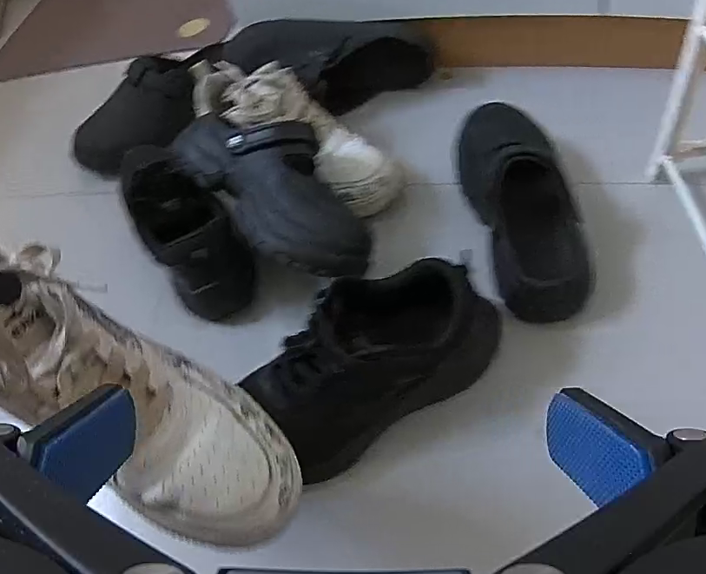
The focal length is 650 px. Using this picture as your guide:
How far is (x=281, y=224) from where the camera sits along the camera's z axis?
23.53 inches

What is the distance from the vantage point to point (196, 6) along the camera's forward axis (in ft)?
3.546

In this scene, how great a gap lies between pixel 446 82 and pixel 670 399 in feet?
1.681

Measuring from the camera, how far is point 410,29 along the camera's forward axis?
772 millimetres

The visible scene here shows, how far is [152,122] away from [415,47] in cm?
36.4

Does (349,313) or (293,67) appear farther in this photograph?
(293,67)

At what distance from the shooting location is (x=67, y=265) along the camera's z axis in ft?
2.524

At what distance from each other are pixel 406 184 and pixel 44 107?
0.678 m

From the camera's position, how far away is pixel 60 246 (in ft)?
2.595

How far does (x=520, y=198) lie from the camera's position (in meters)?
0.604

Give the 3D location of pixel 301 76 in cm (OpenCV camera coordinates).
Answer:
(-6.4, -26.1, 77.5)

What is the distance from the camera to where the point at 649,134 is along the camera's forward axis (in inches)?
28.39

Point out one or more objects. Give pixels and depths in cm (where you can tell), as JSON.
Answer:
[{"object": "white sneaker", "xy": [147, 391]}, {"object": "lone black clog", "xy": [529, 208], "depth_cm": 60.6}, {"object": "lone black sneaker", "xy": [381, 356], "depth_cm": 50.1}]

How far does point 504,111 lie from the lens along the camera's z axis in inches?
26.51

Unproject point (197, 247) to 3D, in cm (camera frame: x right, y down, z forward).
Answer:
(-14.8, -3.6, 60.5)

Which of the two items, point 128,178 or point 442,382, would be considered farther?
point 128,178

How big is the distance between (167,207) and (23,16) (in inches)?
38.10

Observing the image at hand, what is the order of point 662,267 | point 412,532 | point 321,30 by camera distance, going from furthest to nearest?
1. point 321,30
2. point 662,267
3. point 412,532
